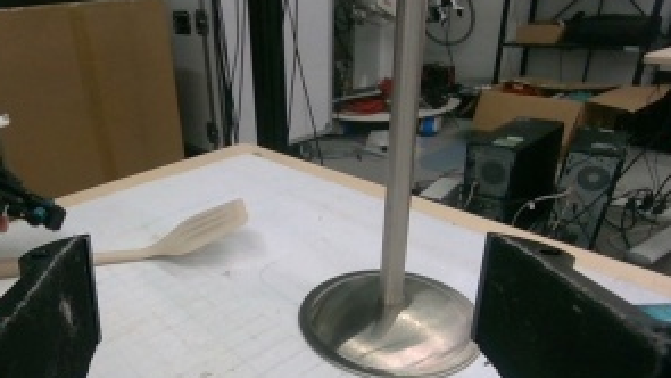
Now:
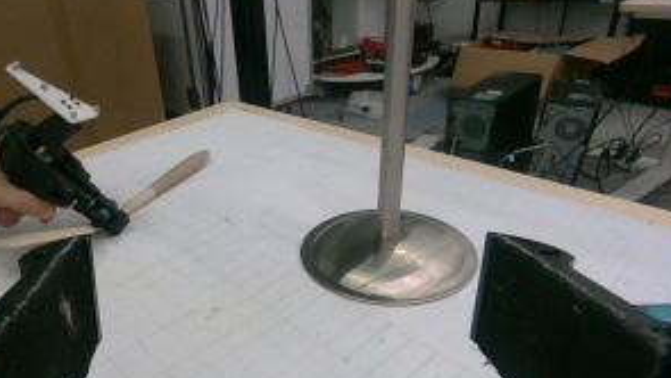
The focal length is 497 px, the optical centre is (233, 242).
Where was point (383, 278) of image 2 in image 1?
[383, 350]
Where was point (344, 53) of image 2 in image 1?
[364, 93]
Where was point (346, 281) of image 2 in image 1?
[344, 350]
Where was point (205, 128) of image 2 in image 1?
[215, 172]
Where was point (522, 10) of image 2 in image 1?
[544, 56]
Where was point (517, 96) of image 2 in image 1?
[538, 143]
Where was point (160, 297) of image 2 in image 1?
[149, 356]
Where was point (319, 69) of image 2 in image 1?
[339, 108]
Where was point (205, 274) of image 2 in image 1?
[199, 333]
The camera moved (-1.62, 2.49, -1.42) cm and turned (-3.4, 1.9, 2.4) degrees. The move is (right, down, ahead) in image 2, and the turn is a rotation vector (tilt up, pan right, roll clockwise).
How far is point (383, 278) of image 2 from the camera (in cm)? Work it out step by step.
In image 1: (383, 350)
Lens distortion: small
With the camera's turn undone = (383, 350) rotated by (3.4, -1.9, -2.4) degrees = (367, 313)
Parallax in y = 313 - 278 = 35 px
Pixels from centre = 313 - 242 = 71 px
Depth = (focal length * move down - pixels from centre * move ahead) / parallax = (497 * 2.49 - 71 * (-1.42)) / 35 = (1237.53 - (-100.82)) / 35 = 1338.35 / 35 = 38.2 cm
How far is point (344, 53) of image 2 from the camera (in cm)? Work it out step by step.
In image 1: (364, 93)
Lens distortion: small
With the camera's turn undone = (364, 93) rotated by (3.4, -1.9, -2.4) degrees = (342, 56)
Parallax in y = 56 - 53 = 3 px, too small to triangulate
Depth: about 325.2 cm
